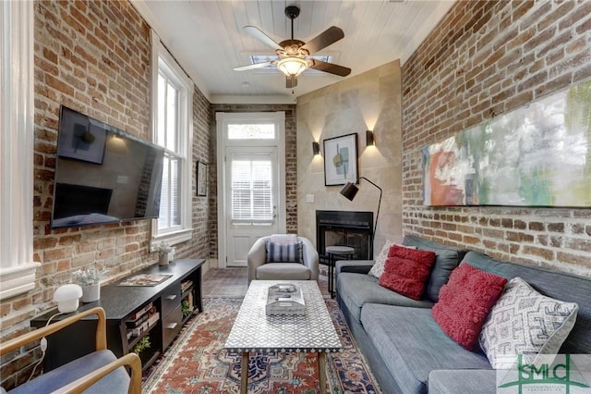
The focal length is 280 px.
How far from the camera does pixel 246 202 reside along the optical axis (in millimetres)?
4934

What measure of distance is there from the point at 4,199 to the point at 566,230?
2.88 m

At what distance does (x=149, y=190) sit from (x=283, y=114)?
2.96 m

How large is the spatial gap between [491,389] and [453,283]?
79cm

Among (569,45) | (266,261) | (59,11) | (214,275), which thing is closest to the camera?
(569,45)

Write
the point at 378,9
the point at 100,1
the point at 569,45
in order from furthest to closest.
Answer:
the point at 378,9
the point at 100,1
the point at 569,45

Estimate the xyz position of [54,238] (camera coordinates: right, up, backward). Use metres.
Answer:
(-1.47, -0.25, -1.69)

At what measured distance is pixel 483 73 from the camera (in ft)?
6.86

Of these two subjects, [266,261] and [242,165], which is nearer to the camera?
[266,261]

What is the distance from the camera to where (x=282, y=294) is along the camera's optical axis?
7.12 ft

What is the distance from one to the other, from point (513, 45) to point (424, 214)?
1.66m

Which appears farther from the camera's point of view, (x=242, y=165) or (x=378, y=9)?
(x=242, y=165)

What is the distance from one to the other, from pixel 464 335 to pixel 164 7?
11.5ft

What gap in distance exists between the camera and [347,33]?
3.00 metres

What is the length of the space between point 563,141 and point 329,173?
9.80 feet

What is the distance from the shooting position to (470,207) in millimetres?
2234

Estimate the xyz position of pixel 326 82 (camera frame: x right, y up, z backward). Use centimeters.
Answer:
(47, 174, -425)

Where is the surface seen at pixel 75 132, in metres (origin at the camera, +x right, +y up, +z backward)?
(-1.33, 0.39, -1.67)

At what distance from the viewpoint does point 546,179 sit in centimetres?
152

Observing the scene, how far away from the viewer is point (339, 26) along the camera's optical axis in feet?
9.36

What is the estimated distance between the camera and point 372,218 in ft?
12.5

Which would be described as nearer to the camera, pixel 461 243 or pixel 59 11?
pixel 59 11

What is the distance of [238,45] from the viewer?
324cm
